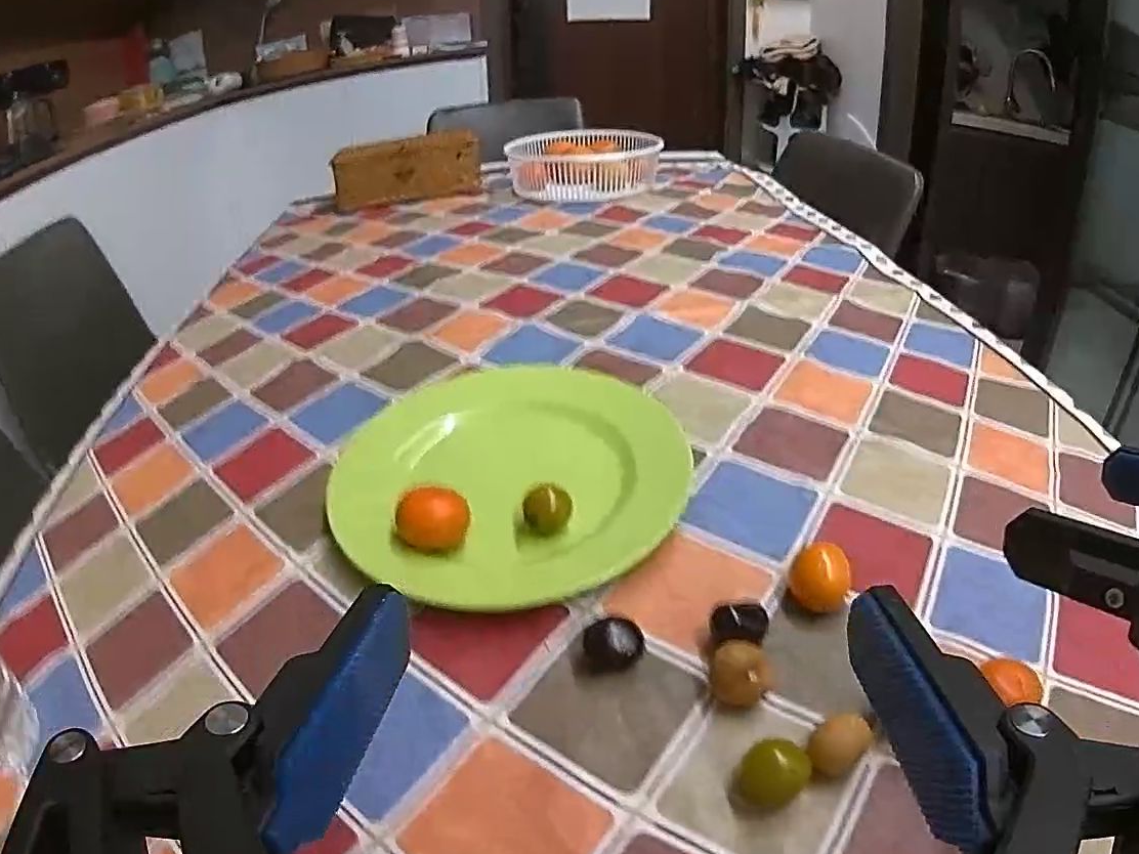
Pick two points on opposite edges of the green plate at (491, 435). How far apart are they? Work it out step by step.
Real size ≈ 21.4 cm
Opposite edges: (328, 516), (691, 461)
Size in pixels = sqrt((691 - 328)^2 + (516 - 461)^2) = 367 px
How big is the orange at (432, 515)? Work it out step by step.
Real size ≈ 3.5 cm
Opposite edges: (432, 485), (432, 552)
Size in pixels = 552 - 485 = 67 px
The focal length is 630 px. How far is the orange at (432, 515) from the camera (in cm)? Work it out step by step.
Distance = focal length * real size / size in pixels = 630 * 3.5 / 67 = 32.9 cm
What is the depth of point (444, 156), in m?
0.944
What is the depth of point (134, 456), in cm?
40.2
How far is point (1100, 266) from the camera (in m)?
1.145
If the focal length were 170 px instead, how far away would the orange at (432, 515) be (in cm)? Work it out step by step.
Distance = focal length * real size / size in pixels = 170 * 3.5 / 67 = 8.9 cm
